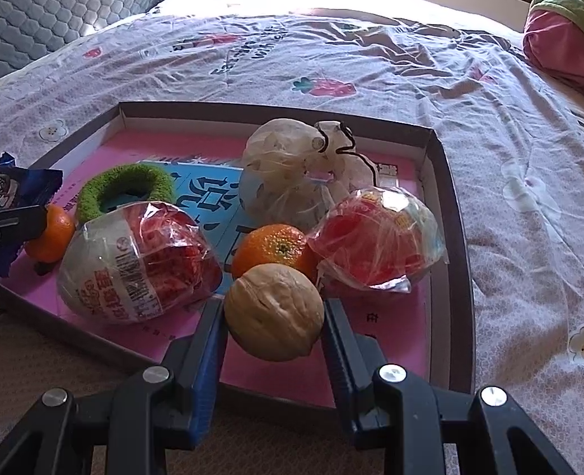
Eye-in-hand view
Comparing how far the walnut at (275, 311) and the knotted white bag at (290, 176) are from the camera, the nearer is the walnut.
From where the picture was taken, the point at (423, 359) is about 13.9 centimeters away.
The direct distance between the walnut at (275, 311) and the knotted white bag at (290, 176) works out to 10.7 centimeters.
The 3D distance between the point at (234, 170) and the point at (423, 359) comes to 18.4 centimeters.
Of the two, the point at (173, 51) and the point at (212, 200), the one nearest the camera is the point at (212, 200).
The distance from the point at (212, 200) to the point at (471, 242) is 17.5 centimeters.
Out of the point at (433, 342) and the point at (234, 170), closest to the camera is the point at (433, 342).
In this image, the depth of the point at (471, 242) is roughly 20.5 centimeters.
